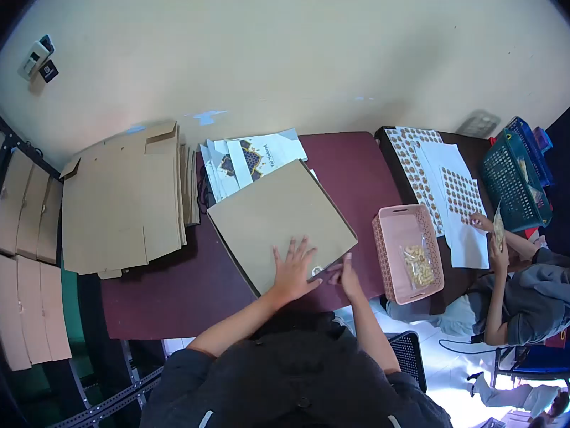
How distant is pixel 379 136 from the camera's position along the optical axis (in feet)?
2.949

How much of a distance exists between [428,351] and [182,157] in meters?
2.233

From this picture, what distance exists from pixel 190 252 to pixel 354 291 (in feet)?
1.619

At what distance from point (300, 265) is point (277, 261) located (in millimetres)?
58

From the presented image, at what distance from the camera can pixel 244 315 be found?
0.411m

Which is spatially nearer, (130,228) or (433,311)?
(130,228)

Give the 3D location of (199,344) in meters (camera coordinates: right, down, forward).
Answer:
(-0.171, 0.253, 0.349)

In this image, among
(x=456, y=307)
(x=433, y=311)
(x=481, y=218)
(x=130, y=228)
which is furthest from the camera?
(x=481, y=218)

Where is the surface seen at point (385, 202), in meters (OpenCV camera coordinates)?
(0.381, -0.046, 0.763)

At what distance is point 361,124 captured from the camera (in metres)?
0.845

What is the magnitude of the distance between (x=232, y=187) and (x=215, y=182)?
0.198 feet

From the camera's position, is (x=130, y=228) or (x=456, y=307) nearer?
(x=130, y=228)

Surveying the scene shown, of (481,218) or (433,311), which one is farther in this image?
(481,218)

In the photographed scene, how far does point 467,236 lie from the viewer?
2.325 ft

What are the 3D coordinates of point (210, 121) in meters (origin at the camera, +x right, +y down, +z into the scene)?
(-0.239, -0.292, 0.621)

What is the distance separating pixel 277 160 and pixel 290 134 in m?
0.122

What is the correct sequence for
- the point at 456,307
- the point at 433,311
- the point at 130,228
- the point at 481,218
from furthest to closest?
1. the point at 481,218
2. the point at 433,311
3. the point at 456,307
4. the point at 130,228

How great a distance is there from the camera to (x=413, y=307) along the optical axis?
2.831 feet

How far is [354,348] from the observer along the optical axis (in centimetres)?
28.5

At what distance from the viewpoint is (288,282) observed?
0.486 meters

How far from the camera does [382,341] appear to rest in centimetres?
39.9

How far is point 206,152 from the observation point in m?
0.720

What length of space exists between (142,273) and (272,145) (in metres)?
0.641
